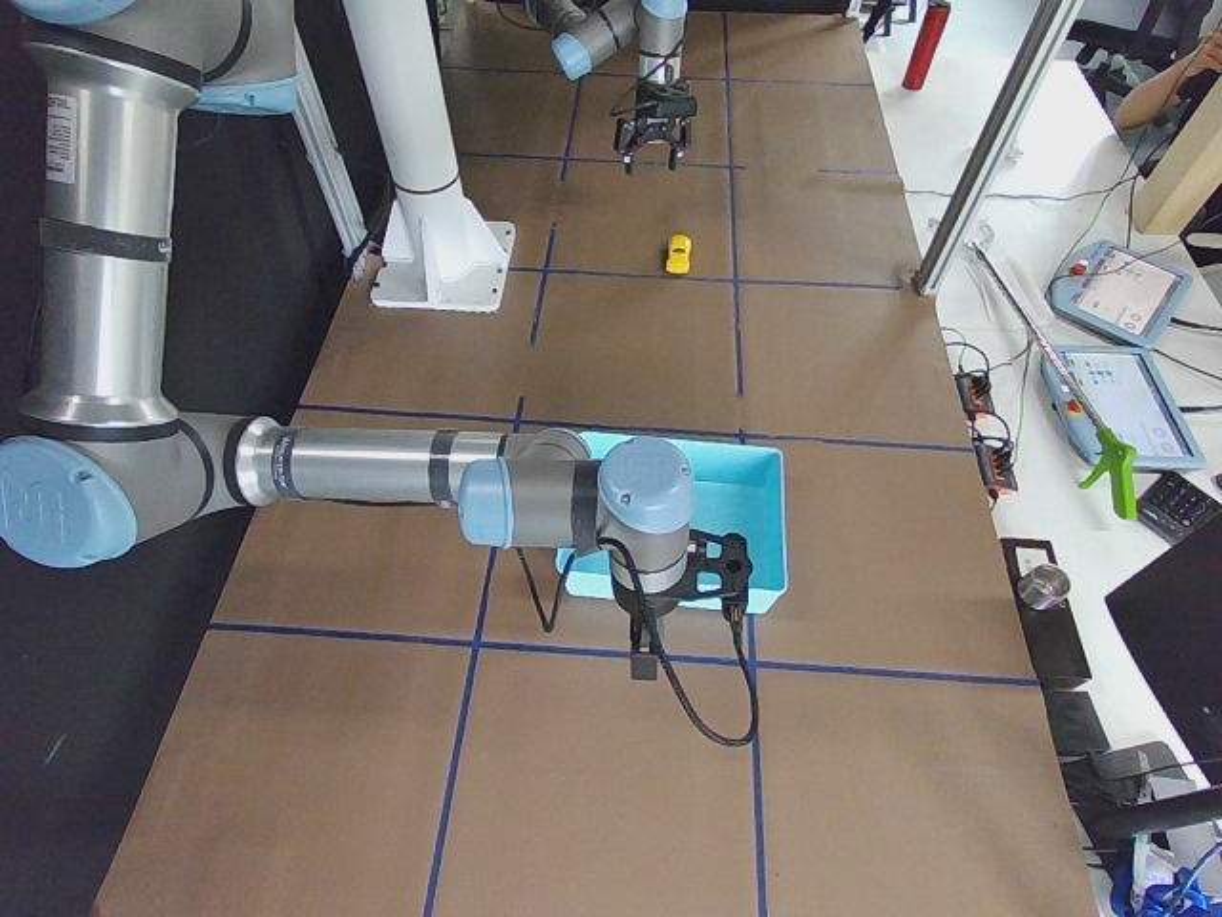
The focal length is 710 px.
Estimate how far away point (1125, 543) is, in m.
1.233
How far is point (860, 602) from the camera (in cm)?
106.0
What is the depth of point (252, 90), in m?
0.650
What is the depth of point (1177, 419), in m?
1.354
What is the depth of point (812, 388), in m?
1.301
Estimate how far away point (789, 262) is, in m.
1.497
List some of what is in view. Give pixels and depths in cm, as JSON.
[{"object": "black keyboard", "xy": [1173, 507], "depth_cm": 125.4}, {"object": "black laptop", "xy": [1169, 614], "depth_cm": 90.3}, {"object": "aluminium frame post", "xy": [976, 195], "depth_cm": 124.5}, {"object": "green handled reacher grabber", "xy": [1117, 457], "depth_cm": 123.1}, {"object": "steel cylinder weight", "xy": [1043, 587], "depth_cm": 108.4}, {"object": "red fire extinguisher", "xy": [928, 35], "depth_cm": 199.1}]
